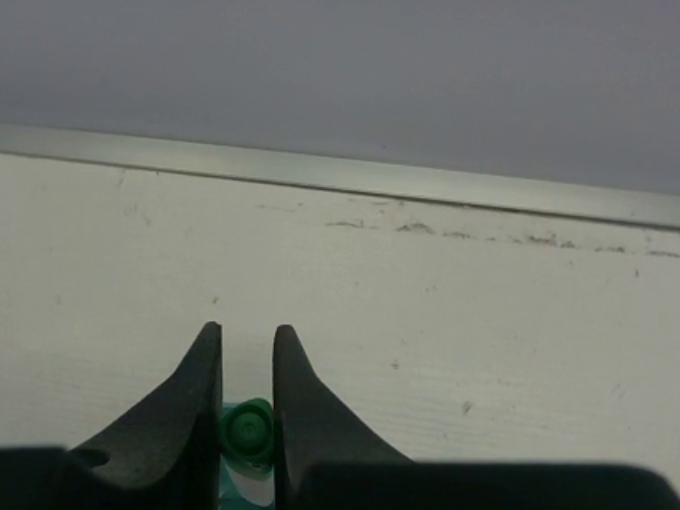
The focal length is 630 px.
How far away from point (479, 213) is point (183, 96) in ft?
0.604

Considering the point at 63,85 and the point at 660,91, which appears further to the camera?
the point at 63,85

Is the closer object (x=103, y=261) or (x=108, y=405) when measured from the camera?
(x=108, y=405)

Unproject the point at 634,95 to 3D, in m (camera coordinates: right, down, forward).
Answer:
(0.140, -0.076, 0.311)

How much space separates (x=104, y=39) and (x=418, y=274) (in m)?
0.209

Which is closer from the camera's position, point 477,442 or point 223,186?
point 477,442

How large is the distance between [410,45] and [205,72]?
105 millimetres

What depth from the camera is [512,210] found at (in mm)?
390

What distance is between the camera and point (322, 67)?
0.309m

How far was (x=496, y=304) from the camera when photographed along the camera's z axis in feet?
1.192

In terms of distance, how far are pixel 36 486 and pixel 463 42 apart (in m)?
0.280

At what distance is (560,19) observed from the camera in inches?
10.52

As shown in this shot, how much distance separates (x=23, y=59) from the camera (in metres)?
0.318

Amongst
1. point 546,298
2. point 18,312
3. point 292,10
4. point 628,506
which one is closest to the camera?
point 628,506

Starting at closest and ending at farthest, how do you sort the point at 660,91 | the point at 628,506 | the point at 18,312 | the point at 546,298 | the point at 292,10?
the point at 628,506 → the point at 292,10 → the point at 660,91 → the point at 18,312 → the point at 546,298

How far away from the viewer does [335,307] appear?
354 millimetres

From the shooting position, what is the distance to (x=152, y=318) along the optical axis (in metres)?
0.342

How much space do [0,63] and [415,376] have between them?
283 millimetres

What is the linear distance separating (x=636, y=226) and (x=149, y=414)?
365 mm

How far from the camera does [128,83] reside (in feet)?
1.096

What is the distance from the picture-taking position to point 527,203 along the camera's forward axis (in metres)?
0.391

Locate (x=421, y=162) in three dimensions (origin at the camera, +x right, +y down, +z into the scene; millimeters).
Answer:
(50, -57, 394)

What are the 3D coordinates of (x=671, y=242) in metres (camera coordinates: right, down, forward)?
(0.194, -0.007, 0.384)
